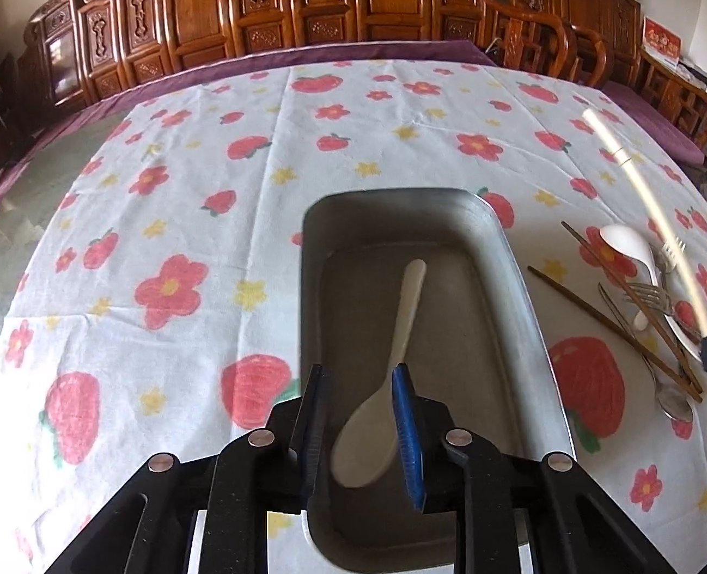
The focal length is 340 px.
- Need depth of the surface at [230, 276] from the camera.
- 24.4 centimetres.
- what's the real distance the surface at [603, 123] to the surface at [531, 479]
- 61.2 centimetres.
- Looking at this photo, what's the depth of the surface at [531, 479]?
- 6.4 centimetres.
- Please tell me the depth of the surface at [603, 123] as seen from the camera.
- 40.5 centimetres.
